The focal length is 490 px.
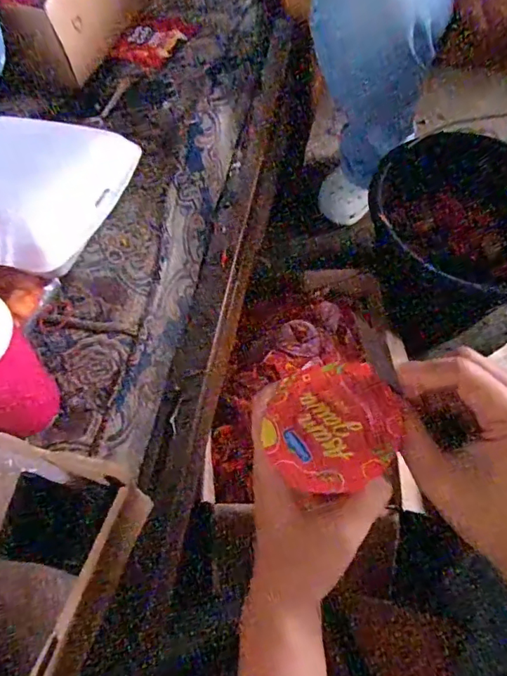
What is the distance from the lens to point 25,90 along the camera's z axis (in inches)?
23.19

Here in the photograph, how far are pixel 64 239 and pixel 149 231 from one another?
99 millimetres

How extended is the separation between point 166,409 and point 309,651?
0.276 meters

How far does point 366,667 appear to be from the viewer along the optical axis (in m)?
0.251

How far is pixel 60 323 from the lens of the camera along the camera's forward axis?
1.540 ft

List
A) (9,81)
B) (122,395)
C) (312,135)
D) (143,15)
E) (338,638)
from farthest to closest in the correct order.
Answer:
(312,135)
(143,15)
(9,81)
(122,395)
(338,638)

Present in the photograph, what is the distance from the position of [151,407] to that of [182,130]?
1.063ft

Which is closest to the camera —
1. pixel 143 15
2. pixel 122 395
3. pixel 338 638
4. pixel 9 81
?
pixel 338 638

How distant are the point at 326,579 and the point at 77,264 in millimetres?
382

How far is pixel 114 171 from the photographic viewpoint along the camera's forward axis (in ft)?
1.569

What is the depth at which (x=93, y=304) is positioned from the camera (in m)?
0.479

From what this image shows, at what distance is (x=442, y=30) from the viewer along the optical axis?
72.7 centimetres

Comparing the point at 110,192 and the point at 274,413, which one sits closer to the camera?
the point at 274,413

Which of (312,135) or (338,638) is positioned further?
(312,135)

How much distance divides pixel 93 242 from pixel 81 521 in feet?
0.918

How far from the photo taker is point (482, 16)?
2.233 feet

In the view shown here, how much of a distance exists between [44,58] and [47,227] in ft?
0.917

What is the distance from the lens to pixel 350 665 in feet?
0.824

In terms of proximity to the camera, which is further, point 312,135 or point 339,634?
point 312,135

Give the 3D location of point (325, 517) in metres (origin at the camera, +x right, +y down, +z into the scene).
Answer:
(0.039, 0.096, 0.260)

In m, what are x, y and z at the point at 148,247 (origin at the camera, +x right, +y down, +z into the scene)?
(-0.109, -0.093, 0.503)

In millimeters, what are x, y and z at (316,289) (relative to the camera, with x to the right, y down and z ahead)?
(94, -72, 729)

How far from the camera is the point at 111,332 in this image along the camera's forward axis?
46.5cm
